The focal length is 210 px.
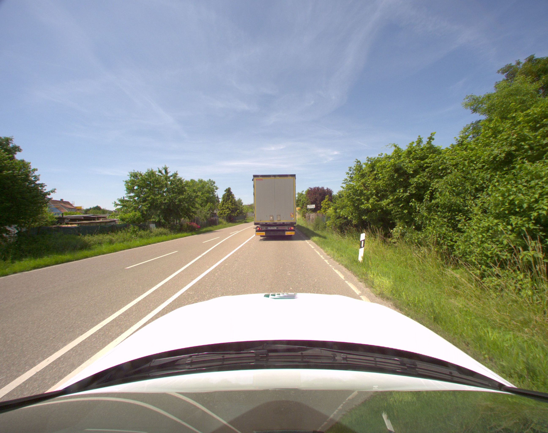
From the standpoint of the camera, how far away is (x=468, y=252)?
4.49m

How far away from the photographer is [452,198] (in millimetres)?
5539

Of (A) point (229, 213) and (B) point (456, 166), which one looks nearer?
(B) point (456, 166)

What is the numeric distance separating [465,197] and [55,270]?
12768mm

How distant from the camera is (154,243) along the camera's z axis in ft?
44.7

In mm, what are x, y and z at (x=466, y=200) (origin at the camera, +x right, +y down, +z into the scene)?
(5296, -408, 5745)

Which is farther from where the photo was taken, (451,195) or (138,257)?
(138,257)

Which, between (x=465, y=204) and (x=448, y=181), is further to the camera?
(x=448, y=181)

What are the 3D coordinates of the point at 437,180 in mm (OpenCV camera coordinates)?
(5139, -1102, 6609)

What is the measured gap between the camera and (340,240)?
38.3ft

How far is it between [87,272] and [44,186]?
762cm

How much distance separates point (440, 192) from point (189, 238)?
51.1ft

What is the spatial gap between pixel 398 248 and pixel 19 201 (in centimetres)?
1534

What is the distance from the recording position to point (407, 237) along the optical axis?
676cm

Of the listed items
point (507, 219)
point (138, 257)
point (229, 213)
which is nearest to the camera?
point (507, 219)

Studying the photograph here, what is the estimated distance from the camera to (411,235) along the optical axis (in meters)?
6.17

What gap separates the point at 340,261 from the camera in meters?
6.32

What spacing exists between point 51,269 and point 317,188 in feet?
128

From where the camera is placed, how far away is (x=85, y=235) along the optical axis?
12225 millimetres

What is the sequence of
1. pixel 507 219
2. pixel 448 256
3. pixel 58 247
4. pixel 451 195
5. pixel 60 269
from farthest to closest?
pixel 58 247, pixel 60 269, pixel 451 195, pixel 448 256, pixel 507 219

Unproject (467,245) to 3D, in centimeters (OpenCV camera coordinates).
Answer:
(461, 73, 496)

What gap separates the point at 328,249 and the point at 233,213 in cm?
3639

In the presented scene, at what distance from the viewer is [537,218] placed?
3.41m
